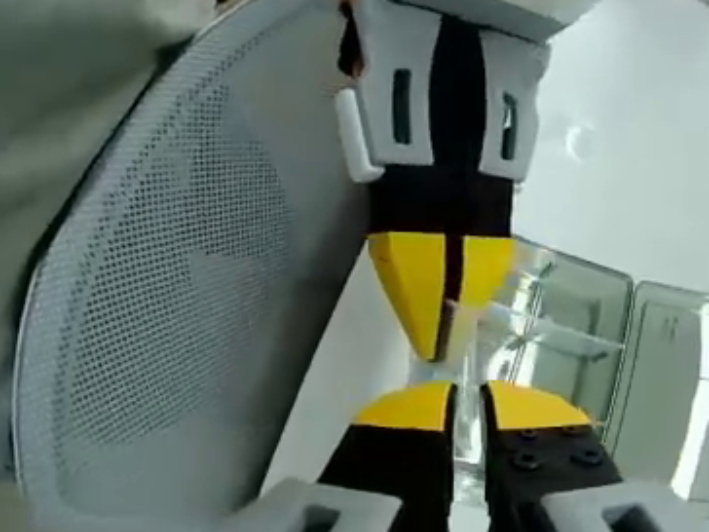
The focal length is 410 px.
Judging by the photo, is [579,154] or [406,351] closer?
[406,351]

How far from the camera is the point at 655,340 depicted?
227mm

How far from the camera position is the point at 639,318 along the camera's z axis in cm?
23.6

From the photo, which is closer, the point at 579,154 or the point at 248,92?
the point at 248,92

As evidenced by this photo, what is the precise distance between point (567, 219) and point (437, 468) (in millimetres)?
298

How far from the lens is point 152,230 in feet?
0.735

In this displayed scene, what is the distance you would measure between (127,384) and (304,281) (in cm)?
16.1

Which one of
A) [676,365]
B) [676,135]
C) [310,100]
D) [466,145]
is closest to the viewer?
[466,145]

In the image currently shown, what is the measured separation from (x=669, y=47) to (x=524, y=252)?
429 mm

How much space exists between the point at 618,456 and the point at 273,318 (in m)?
0.258

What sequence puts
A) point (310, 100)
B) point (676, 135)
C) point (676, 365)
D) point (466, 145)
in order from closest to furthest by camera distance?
point (466, 145) < point (676, 365) < point (310, 100) < point (676, 135)

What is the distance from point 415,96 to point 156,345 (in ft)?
0.666

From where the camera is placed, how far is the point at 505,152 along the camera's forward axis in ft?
0.463

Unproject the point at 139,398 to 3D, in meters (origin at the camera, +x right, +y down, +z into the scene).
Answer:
(-0.128, 0.079, 0.207)

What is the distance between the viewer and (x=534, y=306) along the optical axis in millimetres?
286

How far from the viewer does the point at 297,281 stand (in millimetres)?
315

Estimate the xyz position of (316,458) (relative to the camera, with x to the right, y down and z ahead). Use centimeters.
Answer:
(-3.3, 13.6, 26.9)

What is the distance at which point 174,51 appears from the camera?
208 millimetres

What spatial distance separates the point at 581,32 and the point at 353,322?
17.32 inches

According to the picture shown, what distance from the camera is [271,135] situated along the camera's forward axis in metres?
0.279

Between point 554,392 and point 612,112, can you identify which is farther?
point 612,112

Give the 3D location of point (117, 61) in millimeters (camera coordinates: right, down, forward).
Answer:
(-132, -96, 170)

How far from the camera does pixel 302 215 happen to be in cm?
31.1
